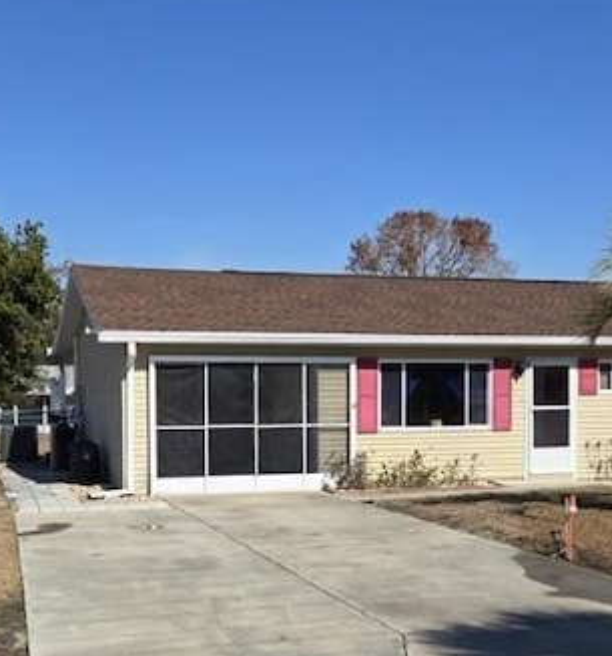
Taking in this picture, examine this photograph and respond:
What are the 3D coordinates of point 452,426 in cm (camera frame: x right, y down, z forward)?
(257, 172, 2145)

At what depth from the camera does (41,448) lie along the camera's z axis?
32.9 metres

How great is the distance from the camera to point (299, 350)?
20278 millimetres

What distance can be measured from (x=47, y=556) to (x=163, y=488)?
634 centimetres

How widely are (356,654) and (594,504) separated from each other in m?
9.77

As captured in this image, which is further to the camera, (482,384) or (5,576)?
(482,384)

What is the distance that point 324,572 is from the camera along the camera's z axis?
38.9ft

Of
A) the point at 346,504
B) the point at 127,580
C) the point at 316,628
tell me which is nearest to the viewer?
the point at 316,628

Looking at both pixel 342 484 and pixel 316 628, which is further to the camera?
pixel 342 484

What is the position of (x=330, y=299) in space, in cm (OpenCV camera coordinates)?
(45, -52, 2266)

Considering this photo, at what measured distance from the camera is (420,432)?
21.1 meters

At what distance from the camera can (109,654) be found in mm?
8493

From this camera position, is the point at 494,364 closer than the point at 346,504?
No

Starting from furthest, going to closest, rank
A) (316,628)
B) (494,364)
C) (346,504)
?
(494,364) → (346,504) → (316,628)

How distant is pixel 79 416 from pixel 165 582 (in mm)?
15043

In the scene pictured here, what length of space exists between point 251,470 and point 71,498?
9.44ft

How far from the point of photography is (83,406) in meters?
26.1

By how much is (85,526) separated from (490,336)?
27.6 feet

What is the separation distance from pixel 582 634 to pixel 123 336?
36.5ft

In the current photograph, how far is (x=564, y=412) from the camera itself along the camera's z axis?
22272 millimetres

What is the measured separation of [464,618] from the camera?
952 centimetres

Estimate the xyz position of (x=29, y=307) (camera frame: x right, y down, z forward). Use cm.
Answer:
(-679, -50, 3047)

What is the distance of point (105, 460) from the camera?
72.3 ft
